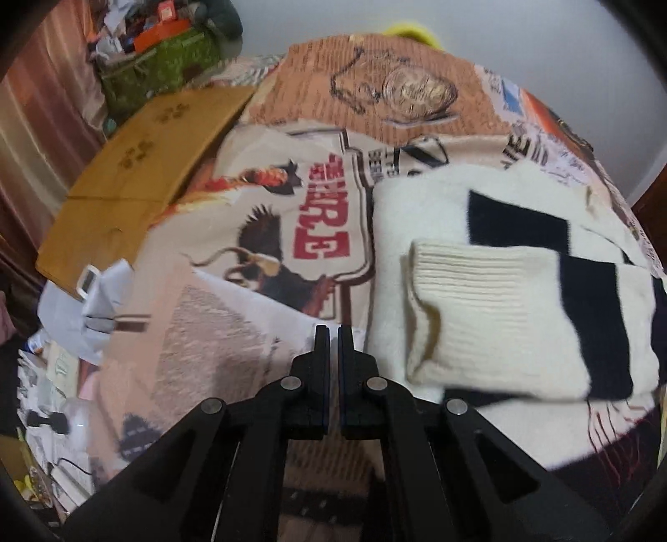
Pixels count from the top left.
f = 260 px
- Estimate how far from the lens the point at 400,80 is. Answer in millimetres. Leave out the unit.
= 347
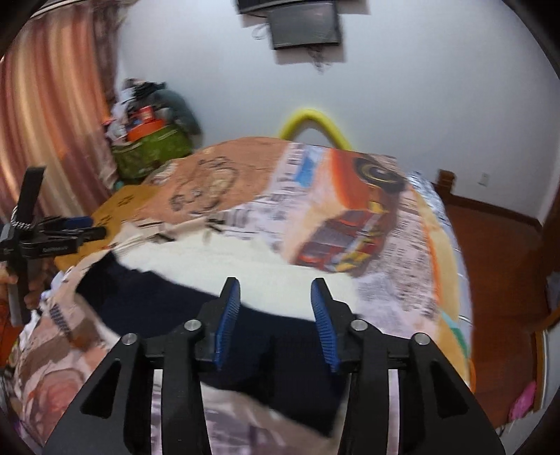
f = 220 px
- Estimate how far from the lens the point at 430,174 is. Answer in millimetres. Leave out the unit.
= 1112
